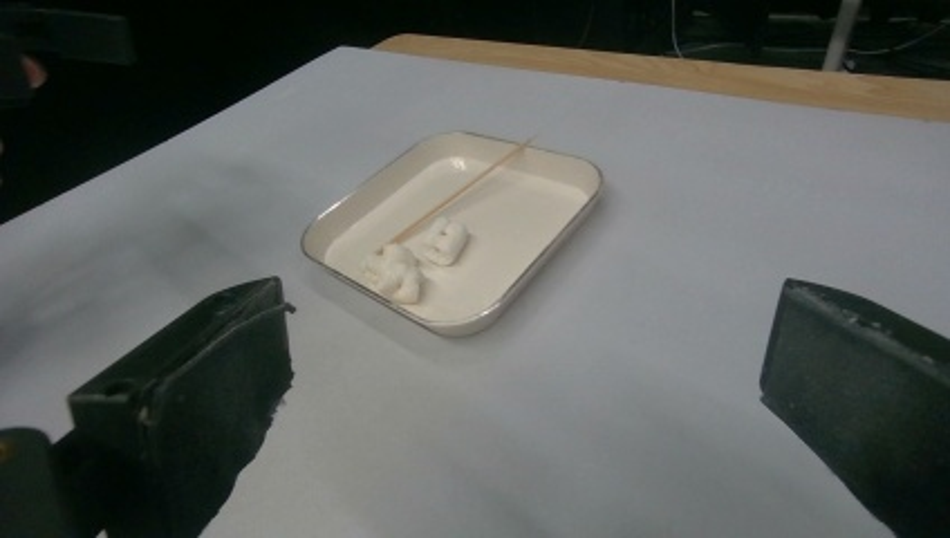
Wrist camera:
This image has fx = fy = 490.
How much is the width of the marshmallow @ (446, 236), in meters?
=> 0.024 metres
